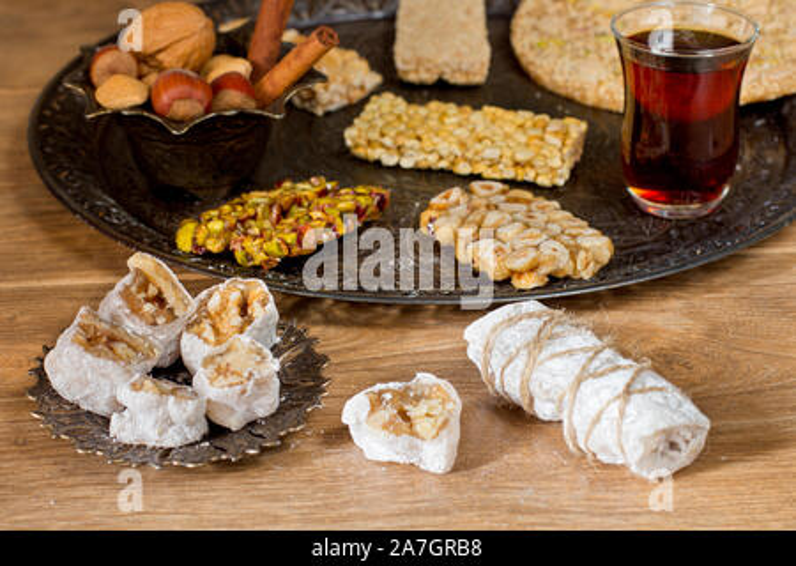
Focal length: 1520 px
How much distance separates the camera from the hazelnut at (181, 94)? Reply in plain English.
Answer: Depth: 65 centimetres.
Please determine how far apart the cinnamon stick at (294, 64) and the hazelnut at (181, 94) are. Reply in plain English.
Answer: Close to 6 centimetres.
Quick one: depth of the decorative metal doily at (216, 439)? Reply in plain English.
Answer: Its depth is about 54 centimetres.
Looking at this photo, is the spot at pixel (94, 98) farther from the camera than the white powdered candy roll at (586, 390)? (Y/N)
Answer: Y
